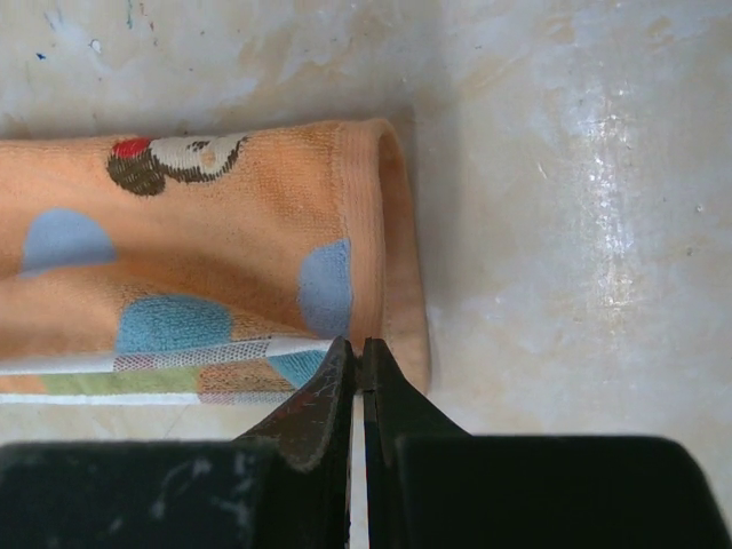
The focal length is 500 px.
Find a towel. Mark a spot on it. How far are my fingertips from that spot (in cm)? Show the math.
Where the fingertips would meet: pixel (364, 346), depth ≈ 14.9 cm
Towel: pixel (133, 269), depth ≈ 20.5 cm
Ahead = object depth - fingertip depth = 20.5 - 14.9 = 5.6 cm
Right of the fingertips ≈ -9.8 cm
Down from the fingertips ≈ -2.4 cm
Straight-line distance = √(ahead² + right² + down²) = √(5.6² + (-9.8)² + (-2.4)²) = 11.5 cm
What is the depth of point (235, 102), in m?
0.182
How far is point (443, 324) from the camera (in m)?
0.193
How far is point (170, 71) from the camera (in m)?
0.183
